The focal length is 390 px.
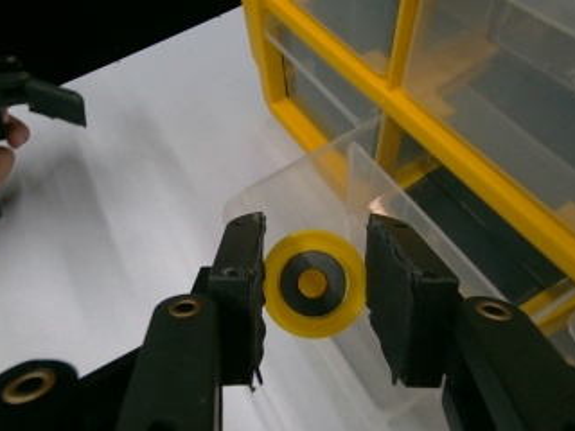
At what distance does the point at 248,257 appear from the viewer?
0.260 feet

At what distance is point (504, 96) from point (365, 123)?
7.3 centimetres

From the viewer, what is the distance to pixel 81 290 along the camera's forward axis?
0.951ft

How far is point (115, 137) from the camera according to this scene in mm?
367

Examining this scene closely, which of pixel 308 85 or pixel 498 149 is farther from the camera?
pixel 308 85

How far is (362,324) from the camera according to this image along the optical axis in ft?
0.85

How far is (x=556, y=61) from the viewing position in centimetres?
12.5

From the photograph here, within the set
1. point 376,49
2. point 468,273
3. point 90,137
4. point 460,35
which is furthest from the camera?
point 90,137

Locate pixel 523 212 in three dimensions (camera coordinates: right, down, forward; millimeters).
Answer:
(96, -1, 162)

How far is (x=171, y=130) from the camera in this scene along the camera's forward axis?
0.36 metres

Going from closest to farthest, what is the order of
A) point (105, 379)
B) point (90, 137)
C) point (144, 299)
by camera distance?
point (105, 379) → point (144, 299) → point (90, 137)

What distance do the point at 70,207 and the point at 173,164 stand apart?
95 millimetres

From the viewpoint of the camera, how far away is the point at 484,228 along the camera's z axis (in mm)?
264

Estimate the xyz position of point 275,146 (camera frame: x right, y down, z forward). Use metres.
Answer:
(-0.010, -0.061, 0.343)

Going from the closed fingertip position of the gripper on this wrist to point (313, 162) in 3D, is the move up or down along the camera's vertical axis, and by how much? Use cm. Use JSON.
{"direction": "up", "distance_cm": 3.5}

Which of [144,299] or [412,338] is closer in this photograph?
[412,338]

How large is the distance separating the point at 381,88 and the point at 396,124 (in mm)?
26

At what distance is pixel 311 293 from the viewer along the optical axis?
0.09 metres

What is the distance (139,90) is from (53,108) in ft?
0.45

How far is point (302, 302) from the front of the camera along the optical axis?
3.45 inches

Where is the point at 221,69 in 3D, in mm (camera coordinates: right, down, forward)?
(-68, -151, 400)

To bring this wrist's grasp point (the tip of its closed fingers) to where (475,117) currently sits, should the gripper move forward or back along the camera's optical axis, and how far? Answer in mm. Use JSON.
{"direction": "forward", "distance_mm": 53}

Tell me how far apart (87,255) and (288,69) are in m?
0.22

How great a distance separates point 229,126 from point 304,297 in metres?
0.29

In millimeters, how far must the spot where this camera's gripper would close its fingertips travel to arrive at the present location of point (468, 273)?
100

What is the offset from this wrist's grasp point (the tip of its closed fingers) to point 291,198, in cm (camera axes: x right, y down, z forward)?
(-0.3, -1.6, 10.6)

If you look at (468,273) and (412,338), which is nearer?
(412,338)
